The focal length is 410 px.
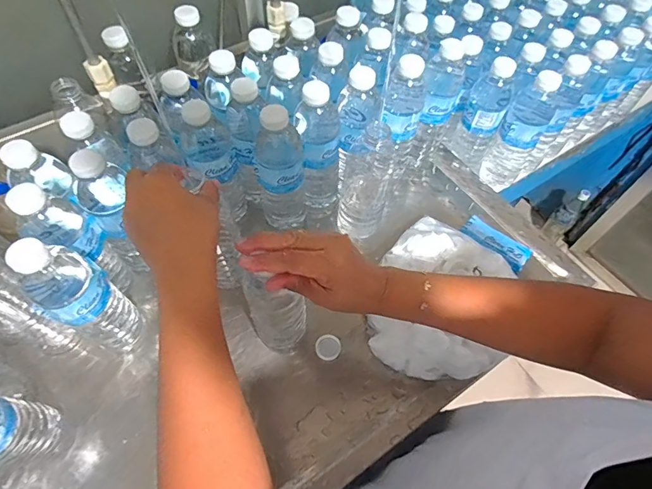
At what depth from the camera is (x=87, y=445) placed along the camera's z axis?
1.551 feet

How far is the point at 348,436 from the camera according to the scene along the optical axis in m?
0.475

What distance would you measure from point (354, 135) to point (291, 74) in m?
0.109

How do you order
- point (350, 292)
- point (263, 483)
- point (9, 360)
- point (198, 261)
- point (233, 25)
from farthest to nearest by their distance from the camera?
1. point (233, 25)
2. point (9, 360)
3. point (350, 292)
4. point (198, 261)
5. point (263, 483)

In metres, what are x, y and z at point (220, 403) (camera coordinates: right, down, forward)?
(-0.075, 0.113, 0.292)

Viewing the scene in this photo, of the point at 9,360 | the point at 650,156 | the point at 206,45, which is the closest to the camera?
the point at 9,360

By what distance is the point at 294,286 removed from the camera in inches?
14.45

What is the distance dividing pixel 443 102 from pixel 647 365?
397 millimetres

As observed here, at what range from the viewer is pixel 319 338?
0.530 m

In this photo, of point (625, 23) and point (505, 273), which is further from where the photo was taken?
point (625, 23)

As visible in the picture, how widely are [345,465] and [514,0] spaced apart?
2.542 ft

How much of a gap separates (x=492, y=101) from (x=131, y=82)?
1.652 ft

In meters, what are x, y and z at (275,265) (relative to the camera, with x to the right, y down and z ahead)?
(-0.043, 0.017, 0.349)

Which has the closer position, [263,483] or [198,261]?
[263,483]

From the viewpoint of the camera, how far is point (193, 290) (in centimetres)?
31.9

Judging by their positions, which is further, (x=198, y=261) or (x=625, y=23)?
(x=625, y=23)

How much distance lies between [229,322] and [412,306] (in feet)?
0.821

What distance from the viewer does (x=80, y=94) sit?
48.4 cm

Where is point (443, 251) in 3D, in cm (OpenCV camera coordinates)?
(15.7, 1.0, 54.8)

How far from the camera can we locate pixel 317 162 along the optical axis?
0.538 metres

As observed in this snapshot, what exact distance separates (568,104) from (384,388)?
50.8cm

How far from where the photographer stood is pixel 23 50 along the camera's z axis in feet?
1.949

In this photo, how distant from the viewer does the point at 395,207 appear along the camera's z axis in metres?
0.650
